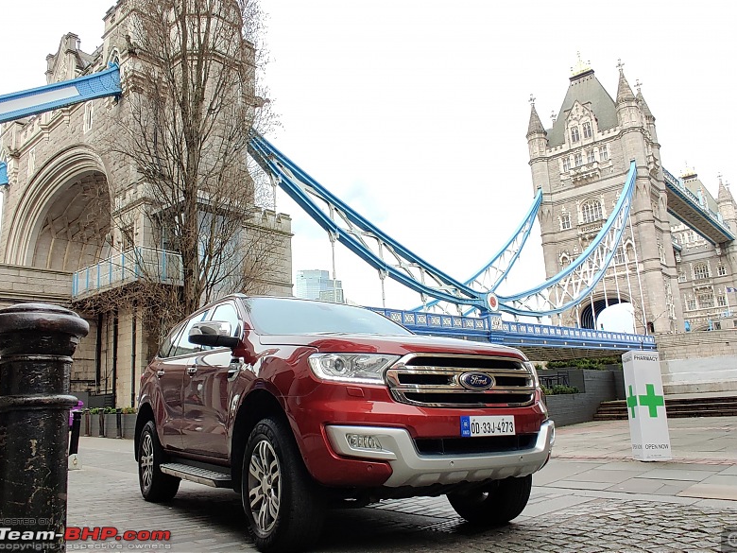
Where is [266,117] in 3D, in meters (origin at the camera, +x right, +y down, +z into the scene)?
(-2.60, -4.06, 15.40)

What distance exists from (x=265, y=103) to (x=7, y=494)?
14257 millimetres

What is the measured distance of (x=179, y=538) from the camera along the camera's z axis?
403 cm

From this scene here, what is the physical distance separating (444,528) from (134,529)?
220 centimetres

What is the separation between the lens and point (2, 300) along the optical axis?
20.0 metres

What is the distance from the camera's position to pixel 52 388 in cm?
234

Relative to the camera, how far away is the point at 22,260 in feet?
92.3

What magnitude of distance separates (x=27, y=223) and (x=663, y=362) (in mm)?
28611

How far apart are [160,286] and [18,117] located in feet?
39.7

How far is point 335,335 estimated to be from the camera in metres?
3.84

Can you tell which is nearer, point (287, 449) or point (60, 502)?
point (60, 502)

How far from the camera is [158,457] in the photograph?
219 inches

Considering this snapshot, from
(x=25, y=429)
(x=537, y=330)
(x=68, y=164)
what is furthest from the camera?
(x=537, y=330)

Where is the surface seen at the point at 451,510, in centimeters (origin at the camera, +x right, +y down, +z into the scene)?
(68, 192, 492)

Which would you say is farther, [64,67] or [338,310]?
[64,67]

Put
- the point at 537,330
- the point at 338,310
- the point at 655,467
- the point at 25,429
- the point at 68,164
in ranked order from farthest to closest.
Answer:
the point at 537,330 → the point at 68,164 → the point at 655,467 → the point at 338,310 → the point at 25,429

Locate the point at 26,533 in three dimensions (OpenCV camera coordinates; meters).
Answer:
(-1.22, 0.92, 2.16)

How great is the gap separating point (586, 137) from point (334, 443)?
232 feet

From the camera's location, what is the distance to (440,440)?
3.41 metres

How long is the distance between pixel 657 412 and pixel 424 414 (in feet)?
17.5

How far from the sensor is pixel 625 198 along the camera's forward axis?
194 ft

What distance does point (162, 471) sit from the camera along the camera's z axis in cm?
520
